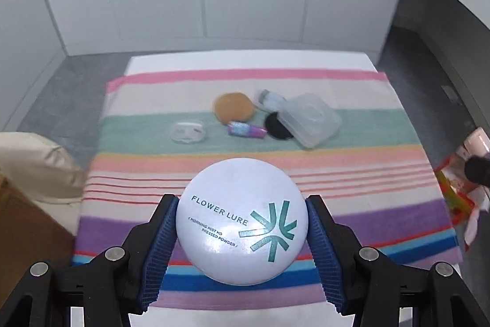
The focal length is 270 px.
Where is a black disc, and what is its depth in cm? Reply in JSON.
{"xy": [275, 125], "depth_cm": 41.9}
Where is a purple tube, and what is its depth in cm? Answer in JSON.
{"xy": [246, 130], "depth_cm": 40.4}
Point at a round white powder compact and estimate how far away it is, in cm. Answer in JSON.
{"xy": [240, 222], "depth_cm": 9.7}
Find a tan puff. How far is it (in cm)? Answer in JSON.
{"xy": [234, 107], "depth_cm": 43.8}
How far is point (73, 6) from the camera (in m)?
1.126
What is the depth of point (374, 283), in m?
0.061
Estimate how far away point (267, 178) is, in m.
0.108
